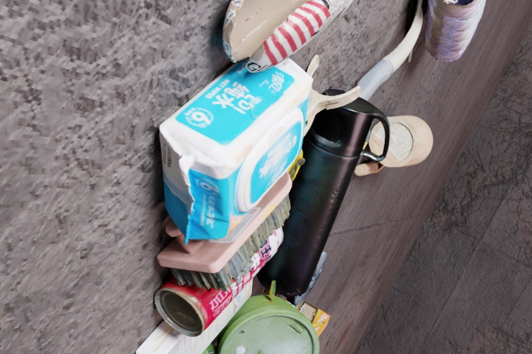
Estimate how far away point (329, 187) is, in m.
0.68
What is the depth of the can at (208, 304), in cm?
57.8
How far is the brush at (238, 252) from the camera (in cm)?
53.2
